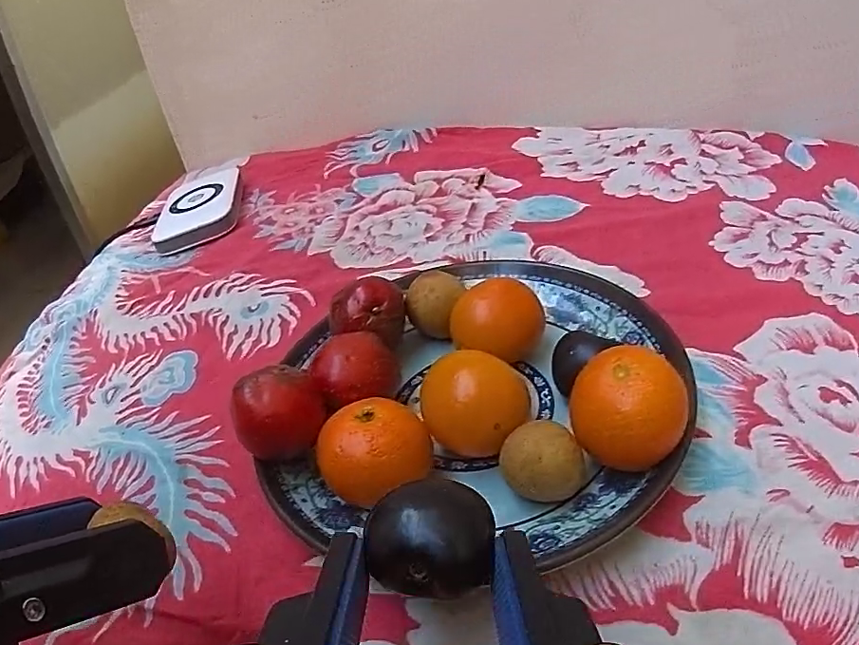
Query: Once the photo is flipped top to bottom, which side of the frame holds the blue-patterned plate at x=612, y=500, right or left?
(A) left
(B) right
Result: (B)
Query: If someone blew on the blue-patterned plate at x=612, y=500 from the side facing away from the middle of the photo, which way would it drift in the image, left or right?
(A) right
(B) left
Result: (B)
